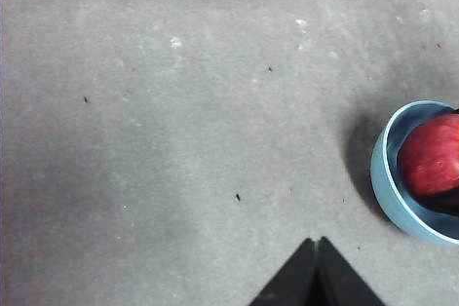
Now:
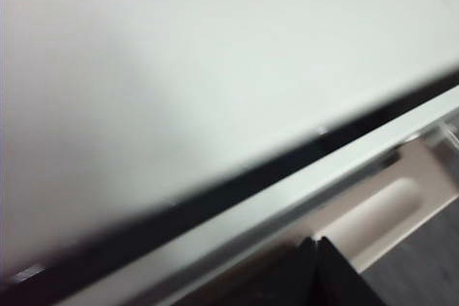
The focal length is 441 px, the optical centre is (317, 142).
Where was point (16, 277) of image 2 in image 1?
out of view
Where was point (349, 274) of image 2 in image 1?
on the gripper
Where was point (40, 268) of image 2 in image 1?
out of view
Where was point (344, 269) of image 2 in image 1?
on the gripper
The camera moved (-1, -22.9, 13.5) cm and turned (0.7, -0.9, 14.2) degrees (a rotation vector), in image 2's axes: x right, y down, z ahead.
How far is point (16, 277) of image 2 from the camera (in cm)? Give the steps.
Same point in image 1: out of view, so can't triangulate
Estimated depth: about 8.9 cm
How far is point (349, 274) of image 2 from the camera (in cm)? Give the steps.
Same point in image 1: it moves with the camera, so can't triangulate
Estimated depth: about 9.5 cm
